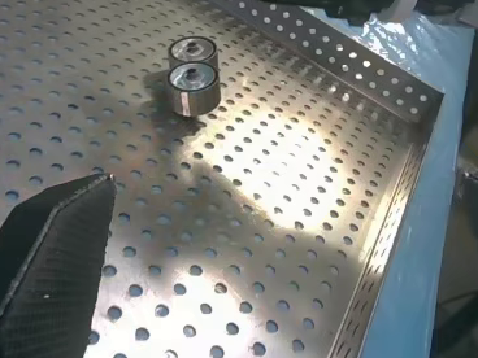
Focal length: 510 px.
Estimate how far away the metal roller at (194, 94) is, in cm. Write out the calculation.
Real span ≈ 3.5 cm
Edge pixels: (194, 62), (194, 116)
Span in pixels = 116 − 62 = 54 px
Distance from the camera = focal length × real span ÷ span in pixels = 510 × 3.5 ÷ 54 = 33.1 cm
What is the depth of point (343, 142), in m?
0.385
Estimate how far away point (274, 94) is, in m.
0.399
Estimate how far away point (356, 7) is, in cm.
31.2
